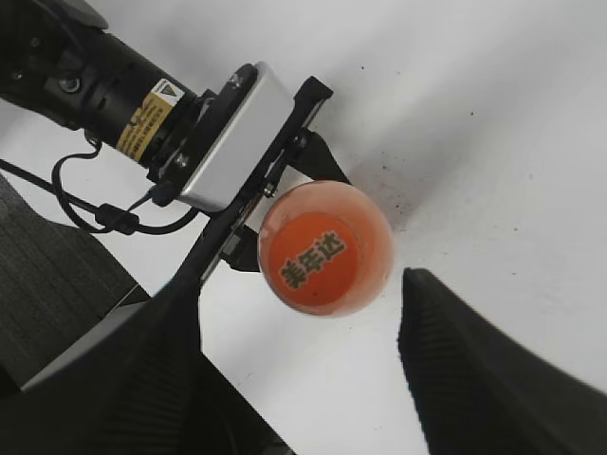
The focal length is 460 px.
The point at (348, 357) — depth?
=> Its depth is about 390mm.
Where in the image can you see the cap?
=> (313, 264)
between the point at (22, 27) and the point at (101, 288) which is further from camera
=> the point at (101, 288)
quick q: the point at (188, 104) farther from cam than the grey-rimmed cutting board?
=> I can't see the grey-rimmed cutting board here.
